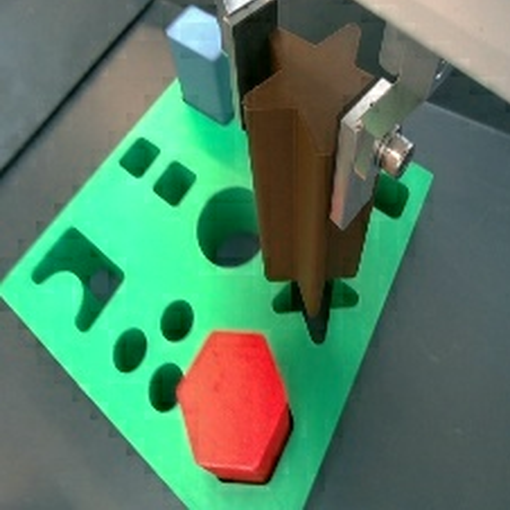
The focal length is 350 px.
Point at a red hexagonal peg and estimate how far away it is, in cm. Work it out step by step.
Pixel: (233, 402)
Endpoints: (186, 420), (284, 396)
Apparent span = √((284 - 186)² + (420 - 396)²) = 101 px
Real span ≈ 4.5 cm
Distance from the camera = focal length × real span / apparent span = 350 × 4.5 / 101 = 15.6 cm
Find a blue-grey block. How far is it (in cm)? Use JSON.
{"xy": [201, 64], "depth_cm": 26.7}
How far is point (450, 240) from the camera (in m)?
0.30
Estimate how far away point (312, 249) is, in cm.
15.1
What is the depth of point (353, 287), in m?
0.24
